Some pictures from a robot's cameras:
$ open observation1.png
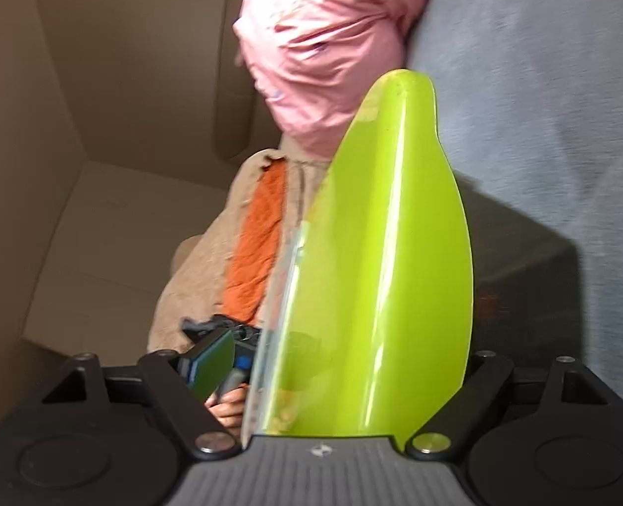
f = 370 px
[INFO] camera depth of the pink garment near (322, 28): 51 centimeters
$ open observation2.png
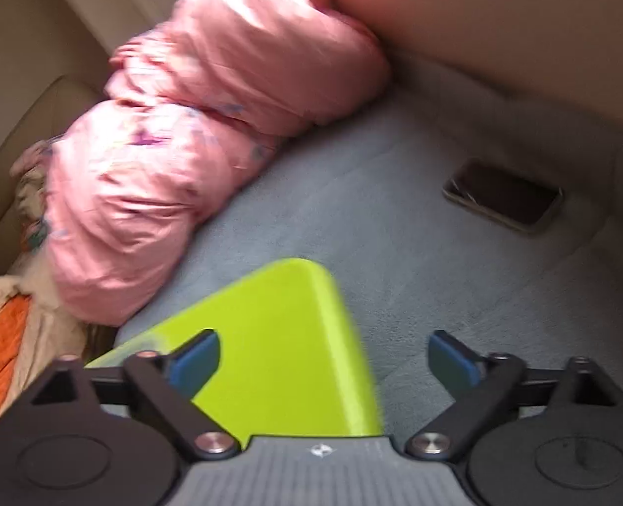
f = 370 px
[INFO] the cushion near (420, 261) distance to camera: 38 centimeters
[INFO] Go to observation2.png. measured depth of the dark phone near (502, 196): 37 centimeters
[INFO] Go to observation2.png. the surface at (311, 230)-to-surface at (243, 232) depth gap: 13 centimeters
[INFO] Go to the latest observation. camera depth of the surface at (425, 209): 43 centimeters
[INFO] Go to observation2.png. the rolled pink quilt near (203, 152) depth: 66 centimeters
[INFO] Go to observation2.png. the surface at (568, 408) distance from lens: 6 centimeters
